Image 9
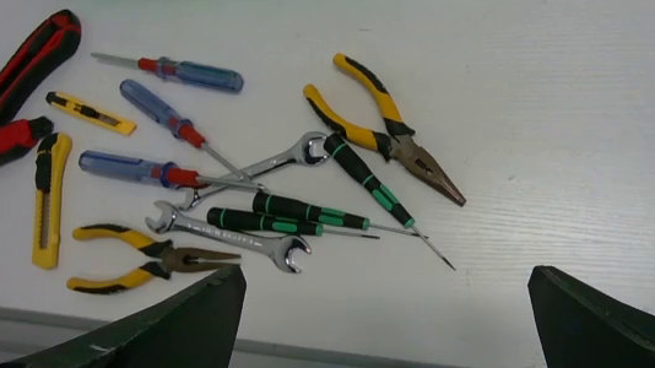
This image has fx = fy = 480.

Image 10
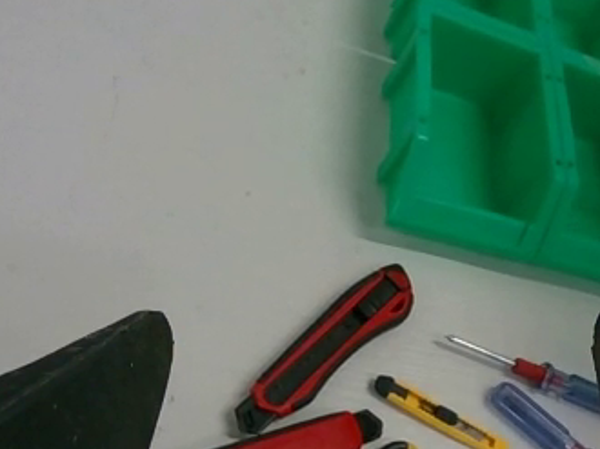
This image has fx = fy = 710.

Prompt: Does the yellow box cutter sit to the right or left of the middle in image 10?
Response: right

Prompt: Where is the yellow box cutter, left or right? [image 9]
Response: left

